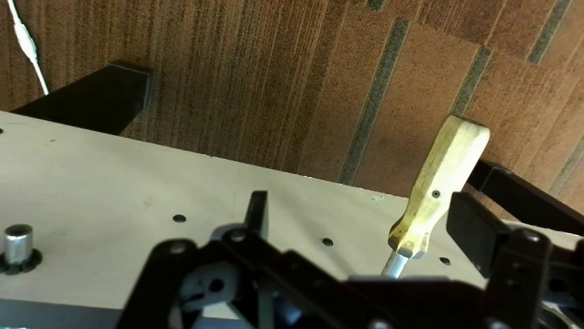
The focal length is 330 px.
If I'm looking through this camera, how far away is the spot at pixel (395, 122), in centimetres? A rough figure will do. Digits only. 116
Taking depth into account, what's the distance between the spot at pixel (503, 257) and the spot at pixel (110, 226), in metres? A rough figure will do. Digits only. 0.31
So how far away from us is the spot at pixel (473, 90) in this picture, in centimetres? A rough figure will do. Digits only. 117
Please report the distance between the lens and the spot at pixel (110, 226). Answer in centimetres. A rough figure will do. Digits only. 30
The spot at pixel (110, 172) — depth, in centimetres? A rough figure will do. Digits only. 38
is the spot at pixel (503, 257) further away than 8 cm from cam Yes.
